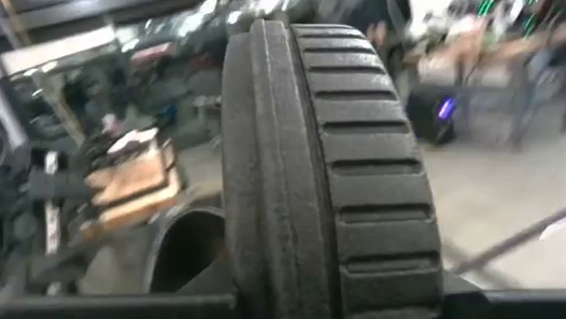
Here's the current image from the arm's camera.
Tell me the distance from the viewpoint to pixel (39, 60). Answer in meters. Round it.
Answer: 4.2
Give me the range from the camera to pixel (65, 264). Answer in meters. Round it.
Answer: 0.4
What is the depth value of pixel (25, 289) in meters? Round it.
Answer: 0.3
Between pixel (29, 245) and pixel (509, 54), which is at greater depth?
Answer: pixel (509, 54)
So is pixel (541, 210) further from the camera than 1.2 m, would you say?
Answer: yes
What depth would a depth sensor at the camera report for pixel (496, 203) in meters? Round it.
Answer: 2.4
